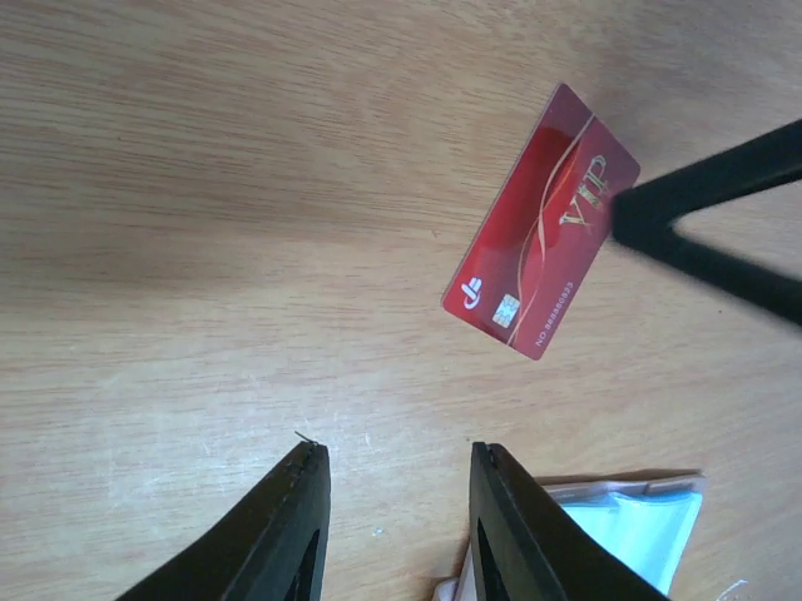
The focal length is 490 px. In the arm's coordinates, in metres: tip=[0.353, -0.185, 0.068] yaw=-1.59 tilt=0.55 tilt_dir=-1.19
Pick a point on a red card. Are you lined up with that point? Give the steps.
Red card: at (544, 231)
Where the gripper would land: (303, 367)
Error right in the picture: about 0.089 m
Error up in the picture: about 0.037 m
Picture right, in the arm's axes = (cos(yaw), sin(yaw)) = (cos(-1.59), sin(-1.59)) = (-0.019, -1.000)
Picture up, in the arm's axes = (-sin(yaw), cos(yaw)) = (1.000, -0.019)
Move = error right * picture right + error up * picture up = 0.089 * (-0.019, -1.000) + 0.037 * (1.000, -0.019) = (0.035, -0.090) m
New position = tip + move = (0.353, -0.185) + (0.035, -0.090) = (0.388, -0.275) m
Length of the move = sqrt(0.035^2 + (-0.090)^2) = 0.097 m
Lined up (within 0.02 m)? 0.097 >= 0.02, so no
